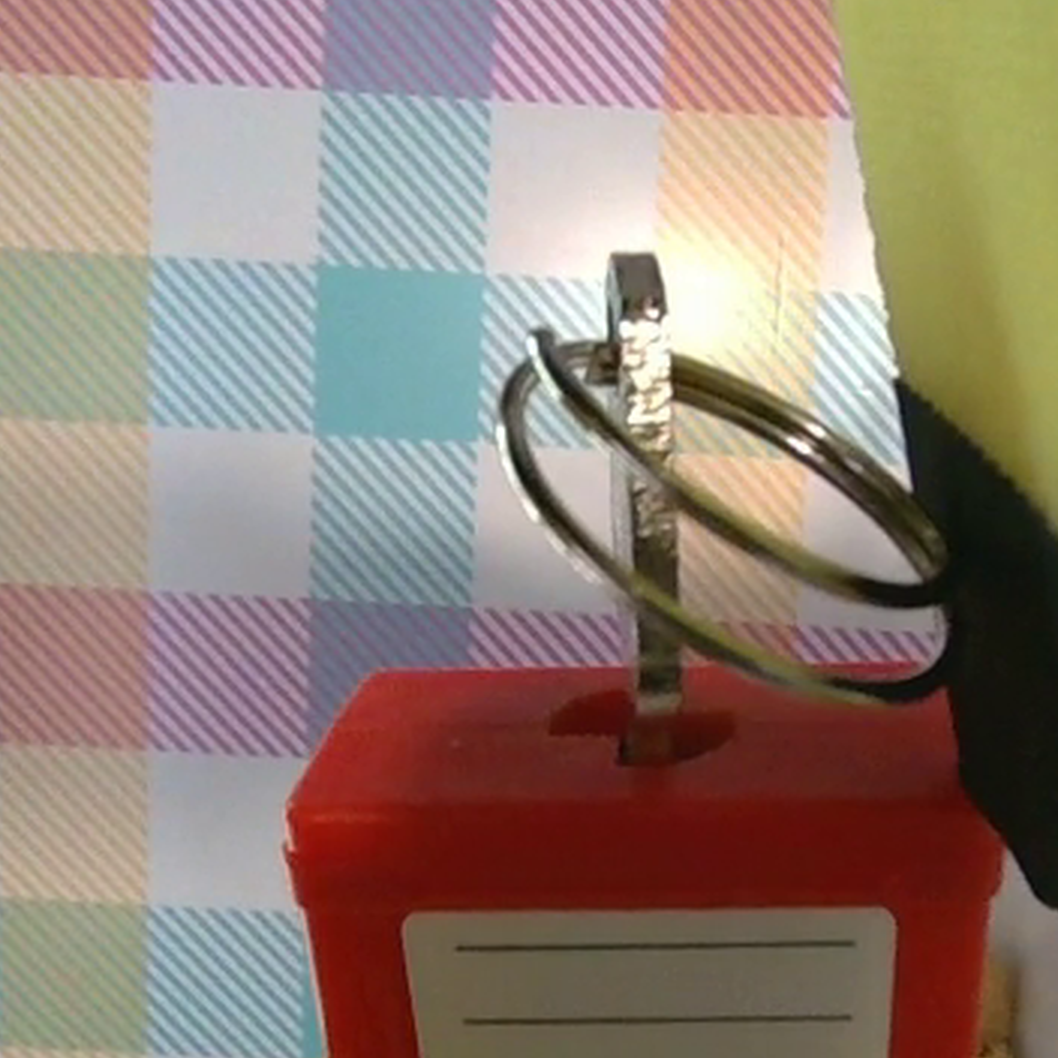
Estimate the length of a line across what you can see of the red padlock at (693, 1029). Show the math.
Physical size ≈ 3.5 cm
Edge pixels: (323, 1024), (976, 1033)
Size in pixels = sqrt((976 - 323)^2 + (1033 - 1024)^2) = 653 px
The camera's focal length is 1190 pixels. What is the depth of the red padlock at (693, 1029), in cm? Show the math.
Distance from the camera = focal length * physical size / size in pixels = 1190 * 3.5 / 653 = 6.4 cm
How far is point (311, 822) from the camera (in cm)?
6.1
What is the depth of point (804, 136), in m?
0.609
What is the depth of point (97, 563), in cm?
63.6
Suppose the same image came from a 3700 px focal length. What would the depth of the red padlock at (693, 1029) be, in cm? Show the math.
Distance from the camera = focal length * physical size / size in pixels = 3700 * 3.5 / 653 = 19.8 cm
